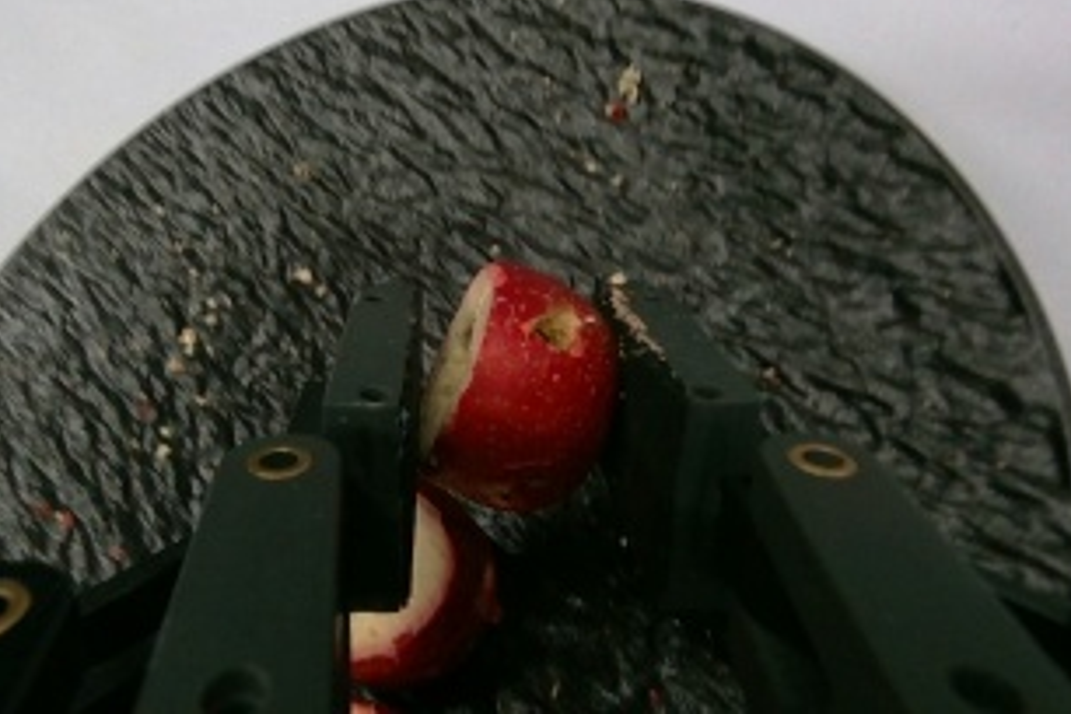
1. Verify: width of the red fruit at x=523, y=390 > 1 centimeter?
yes
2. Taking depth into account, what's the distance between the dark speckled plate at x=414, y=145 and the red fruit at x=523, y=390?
0.099 meters
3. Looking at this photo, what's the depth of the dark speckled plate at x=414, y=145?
0.169 meters
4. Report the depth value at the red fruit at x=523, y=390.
0.082 meters
